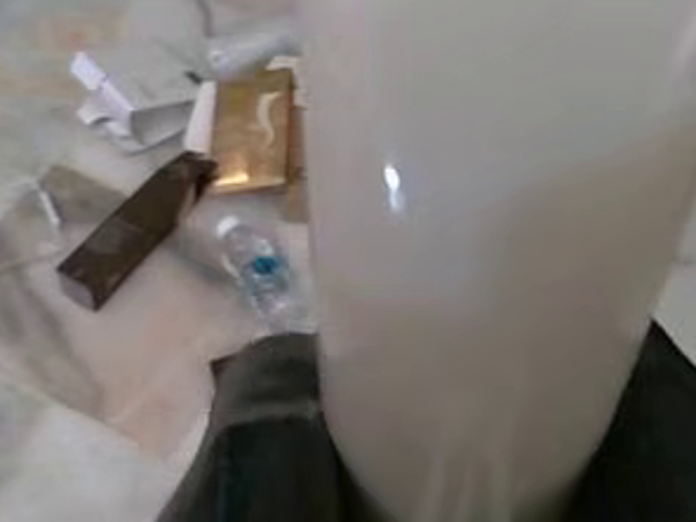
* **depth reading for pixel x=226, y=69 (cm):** 108.0
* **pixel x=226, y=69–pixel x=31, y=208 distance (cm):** 26.5
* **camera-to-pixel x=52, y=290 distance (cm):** 93.1
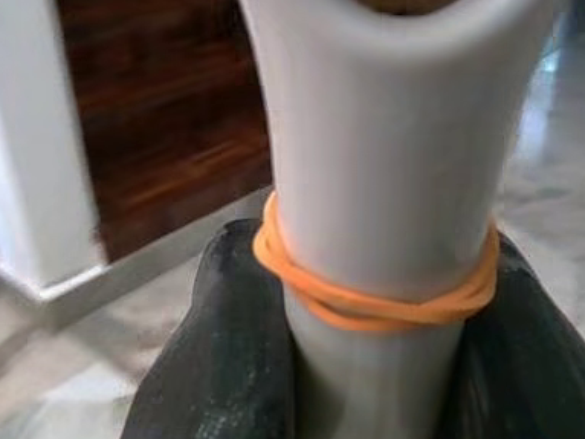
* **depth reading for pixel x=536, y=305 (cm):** 7.9
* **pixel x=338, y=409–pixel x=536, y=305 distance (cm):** 2.9
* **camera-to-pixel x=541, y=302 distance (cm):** 8.2
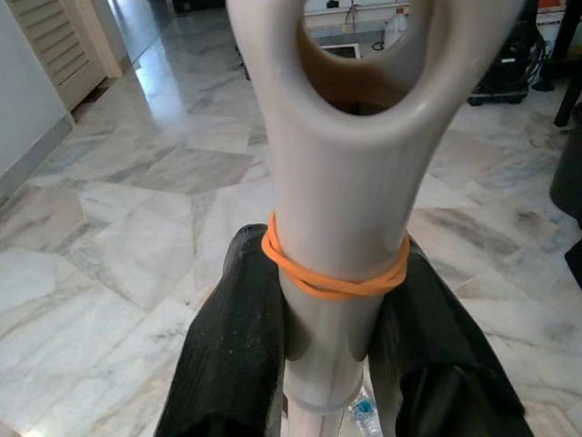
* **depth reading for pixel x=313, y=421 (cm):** 10.8
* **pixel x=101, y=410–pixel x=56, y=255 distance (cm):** 59.3
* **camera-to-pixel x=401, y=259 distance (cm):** 6.4
